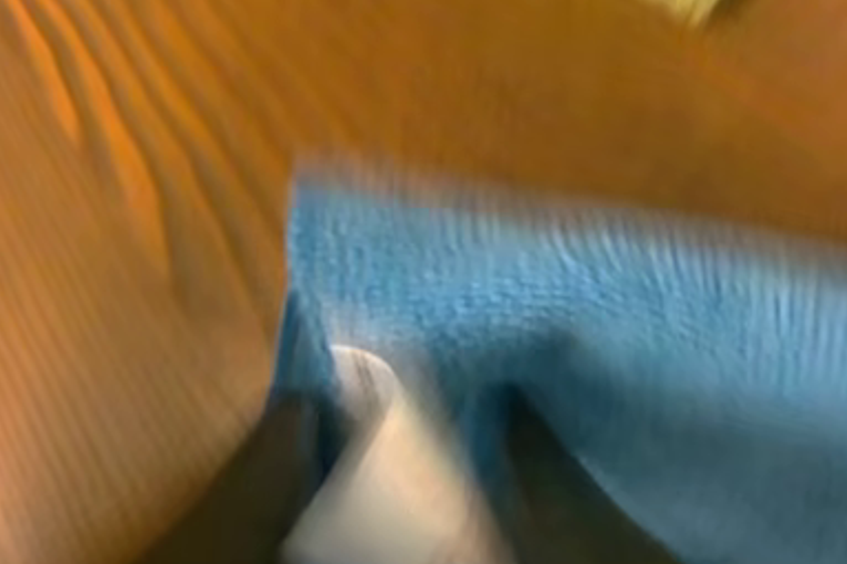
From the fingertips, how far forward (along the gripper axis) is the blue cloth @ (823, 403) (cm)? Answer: 2.6 cm forward.
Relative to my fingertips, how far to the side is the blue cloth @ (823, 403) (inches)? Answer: Around 3.0 in to the right.
